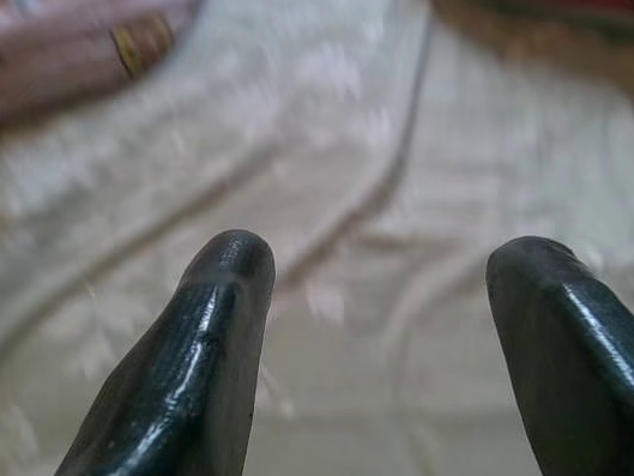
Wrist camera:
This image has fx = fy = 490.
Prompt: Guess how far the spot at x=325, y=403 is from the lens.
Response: Somewhere near 13in.

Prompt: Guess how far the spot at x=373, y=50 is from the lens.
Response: Somewhere near 23in.

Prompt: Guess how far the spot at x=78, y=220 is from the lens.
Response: Somewhere near 16in.

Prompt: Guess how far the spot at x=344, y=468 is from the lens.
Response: Somewhere near 12in.

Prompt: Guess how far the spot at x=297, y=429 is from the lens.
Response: Somewhere near 13in.

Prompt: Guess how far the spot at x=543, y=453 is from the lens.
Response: Somewhere near 3in.

